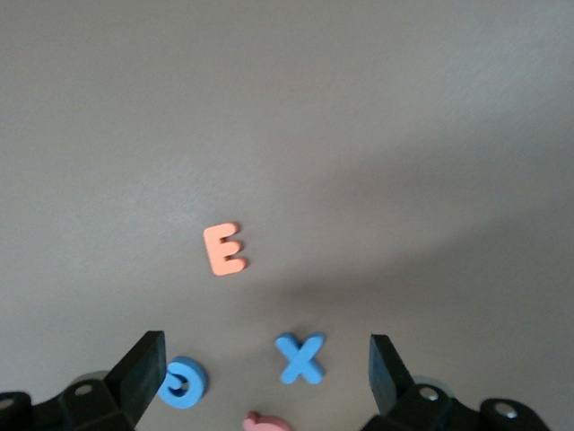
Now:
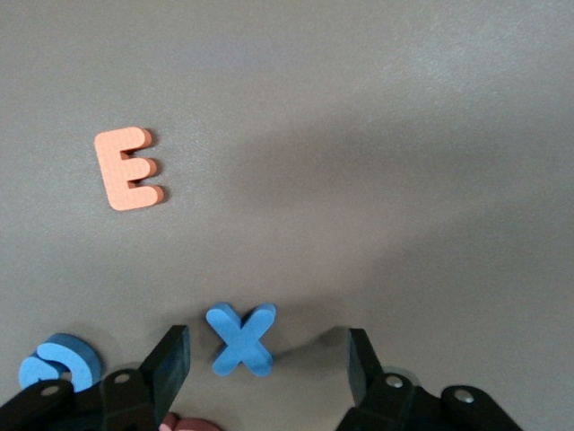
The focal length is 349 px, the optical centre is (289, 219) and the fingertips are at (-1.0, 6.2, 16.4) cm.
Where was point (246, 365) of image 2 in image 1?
[303, 377]
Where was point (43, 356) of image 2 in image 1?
[171, 371]
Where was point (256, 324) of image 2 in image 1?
[310, 347]
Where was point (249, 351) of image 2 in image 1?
[305, 366]
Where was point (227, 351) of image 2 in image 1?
[289, 367]
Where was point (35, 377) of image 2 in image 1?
[165, 386]
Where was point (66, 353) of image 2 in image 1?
[185, 369]
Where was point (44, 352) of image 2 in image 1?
[172, 368]
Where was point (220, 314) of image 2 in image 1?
[284, 341]
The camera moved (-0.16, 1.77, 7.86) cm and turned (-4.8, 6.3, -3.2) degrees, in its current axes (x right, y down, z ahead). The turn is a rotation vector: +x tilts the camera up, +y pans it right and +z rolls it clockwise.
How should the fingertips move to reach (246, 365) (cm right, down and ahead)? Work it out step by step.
Match in image 1: (303, 377)
Lens distortion: small
Without the rotation = (303, 377) rotated by (4.8, -6.3, 3.2) degrees = (257, 343)
Parallax in y = 343 − 365 = -22 px
Pixels from centre = 343 − 219 = 124 px
Depth = (focal length × move down − pixels from centre × move ahead) ÷ parallax = (349 × 1.77 − 124 × 7.86) ÷ (-22) = (617.73 − 974.64) ÷ (-22) = -356.91 ÷ (-22) = 16.2 cm
Right of the camera = (x − centre x) × depth ÷ focal length = (246 − 289) × 16.2 ÷ 349 = -2.0 cm
Down from the camera = (y − centre y) × depth ÷ focal length = (365 − 219) × 16.2 ÷ 349 = 6.8 cm
Offset = (right, down, depth) − fingertips = (-2.0, 6.8, 16.2) − (-1.0, 6.2, 16.4) = (-1.0, 0.6, -0.2) cm
Would the fingertips close on that exact spot? yes
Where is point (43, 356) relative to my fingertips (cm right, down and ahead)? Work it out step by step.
Match in image 1: (171, 371)
Lens distortion: small
Without the rotation = (171, 371) rotated by (4.8, -6.3, 3.2) degrees = (123, 335)
Parallax in x = 123 − 43 = 80 px
Pixels from centre = 123 − 289 = -166 px
Depth = (focal length × move right − pixels from centre × move ahead) ÷ parallax = (349 × (-0.16) − (-166) × 7.86) ÷ 80 = (-55.84 − (-1304.76)) ÷ 80 = 1248.92 ÷ 80 = 15.6 cm
Right of the camera ≈ -11.2 cm
Down from the camera ≈ 6.1 cm
Offset = (right, down, depth) − fingertips = (-11.2, 6.1, 15.6) − (-1.0, 6.2, 16.4) = (-10.2, -0.1, -0.8) cm
Would the fingertips close on that exact spot? no
